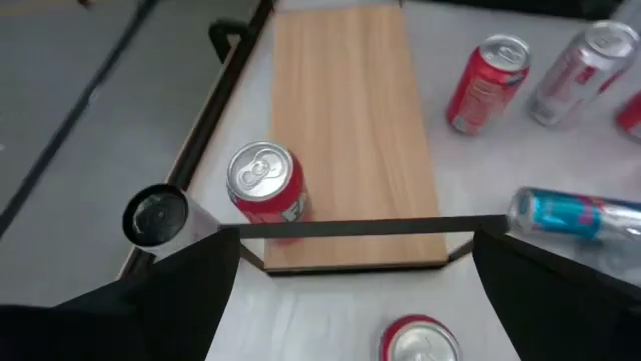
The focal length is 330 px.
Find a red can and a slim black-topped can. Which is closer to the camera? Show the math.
Red can: at (497, 68), depth ≈ 34.3 cm
Slim black-topped can: at (167, 222), depth ≈ 25.7 cm
Comparison: 25.7 < 34.3
Answer: slim black-topped can
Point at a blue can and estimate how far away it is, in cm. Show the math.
Location: (591, 217)
Edges: (573, 234), (577, 193)
Span in the image = √((577 - 573)² + (234 - 193)²) = 41 px
Physical span ≈ 4.5 cm
Distance from the camera = focal length · physical span / span in the image = 330 · 4.5 / 41 = 36.2 cm
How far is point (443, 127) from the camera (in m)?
0.46
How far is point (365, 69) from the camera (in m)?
0.45
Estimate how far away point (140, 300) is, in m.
0.06
